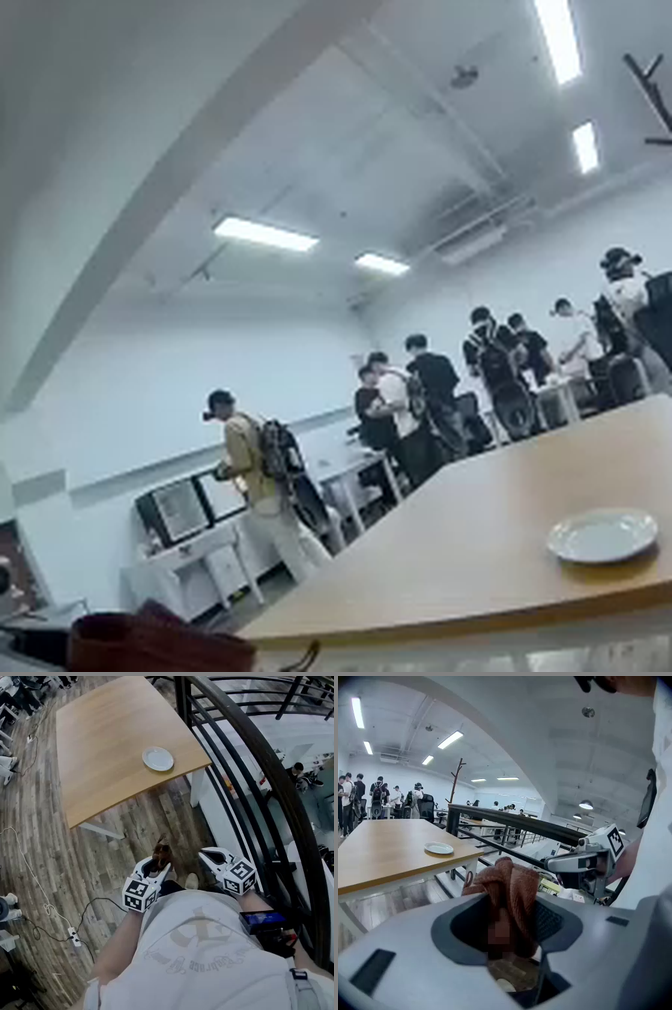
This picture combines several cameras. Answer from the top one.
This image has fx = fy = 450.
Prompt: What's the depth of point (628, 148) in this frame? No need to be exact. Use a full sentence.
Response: The distance from the camera to point (628, 148) is 5.2 m.

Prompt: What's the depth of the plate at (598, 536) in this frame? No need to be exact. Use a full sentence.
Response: The distance from the camera to the plate at (598, 536) is 0.5 m.

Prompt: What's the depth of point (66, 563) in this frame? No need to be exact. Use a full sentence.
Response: The distance from the camera to point (66, 563) is 2.5 m.

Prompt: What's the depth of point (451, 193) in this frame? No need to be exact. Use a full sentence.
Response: The distance from the camera to point (451, 193) is 5.7 m.

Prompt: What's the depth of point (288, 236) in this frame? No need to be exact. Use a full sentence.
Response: The distance from the camera to point (288, 236) is 4.1 m.

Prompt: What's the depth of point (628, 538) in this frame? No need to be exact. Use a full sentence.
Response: The distance from the camera to point (628, 538) is 0.5 m.

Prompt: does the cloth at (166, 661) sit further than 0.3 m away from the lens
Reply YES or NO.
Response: NO

